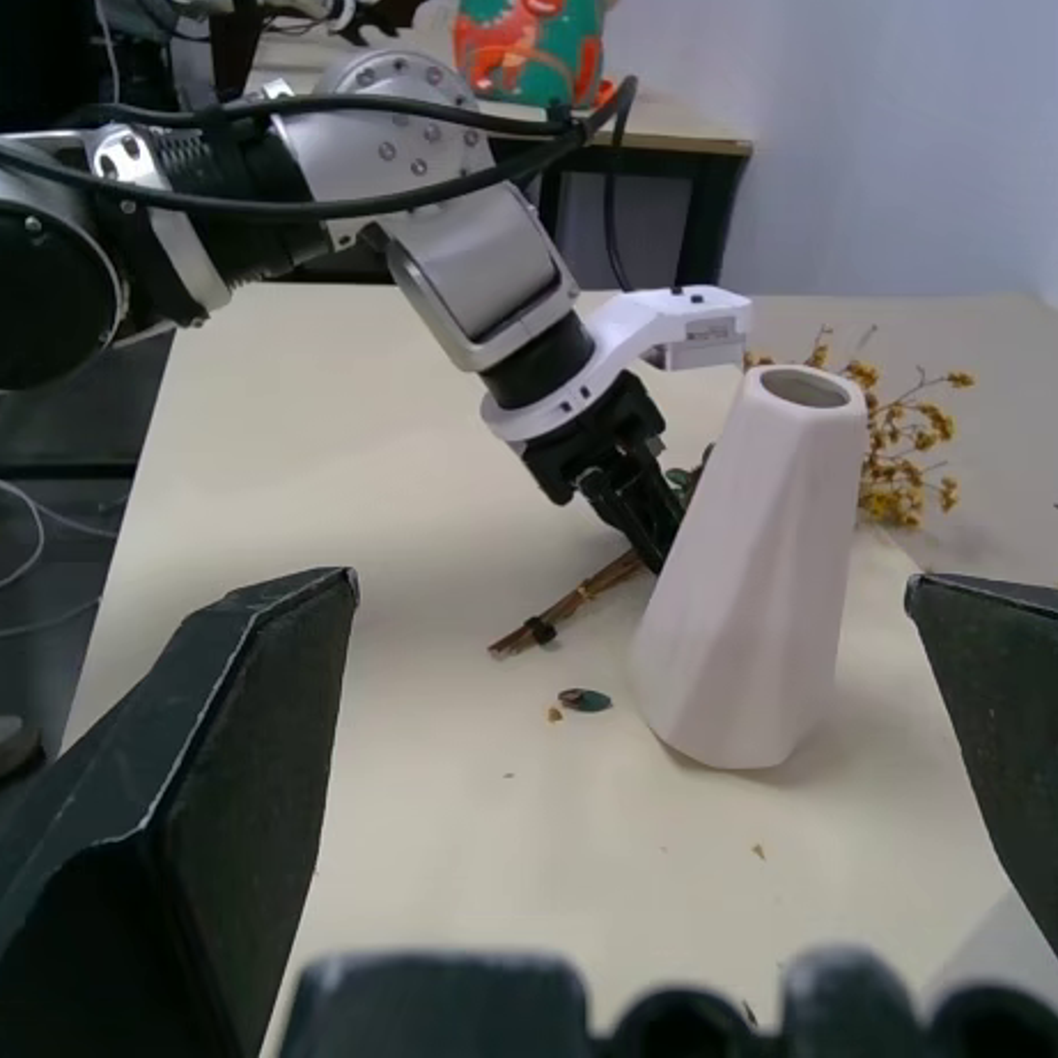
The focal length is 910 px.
1. Where along the depth axis is the slim vase at x=760, y=563, counting from the camera? Tell me briefly.
The slim vase at x=760, y=563 appears at a camera distance of 30.1cm.
2. How wide is the slim vase at x=760, y=563, so I know how far to open the claw? Tell me briefly.
A gripper closing on the slim vase at x=760, y=563 needs an opening of about 6.2cm.
3. What's the overall length of the slim vase at x=760, y=563? Tell me briefly.
Taking its longest dimension, the slim vase at x=760, y=563 measures about 14.8cm.
